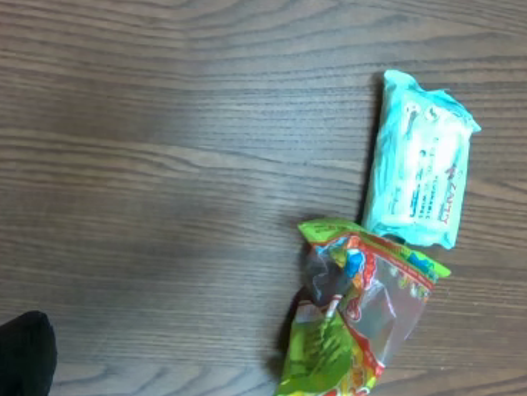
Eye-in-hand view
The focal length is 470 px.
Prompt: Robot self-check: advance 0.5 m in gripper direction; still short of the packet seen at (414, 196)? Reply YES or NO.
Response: NO

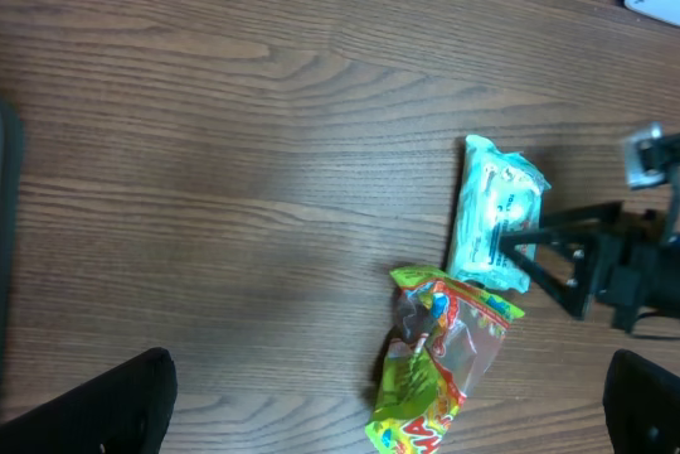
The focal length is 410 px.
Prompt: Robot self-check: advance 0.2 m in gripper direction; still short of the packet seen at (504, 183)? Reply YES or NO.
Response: YES

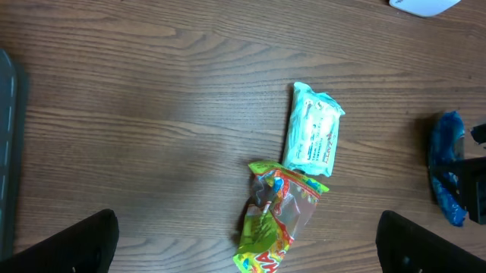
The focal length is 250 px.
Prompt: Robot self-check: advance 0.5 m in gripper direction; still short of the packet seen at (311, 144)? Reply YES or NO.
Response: NO

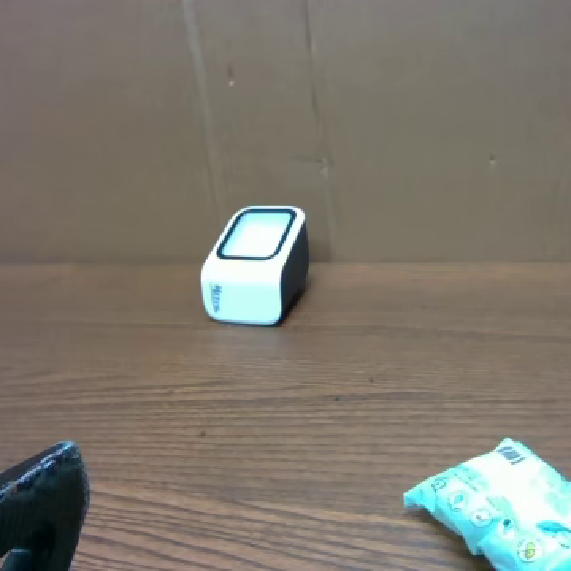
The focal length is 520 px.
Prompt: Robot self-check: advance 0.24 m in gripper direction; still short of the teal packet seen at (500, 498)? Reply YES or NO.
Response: NO

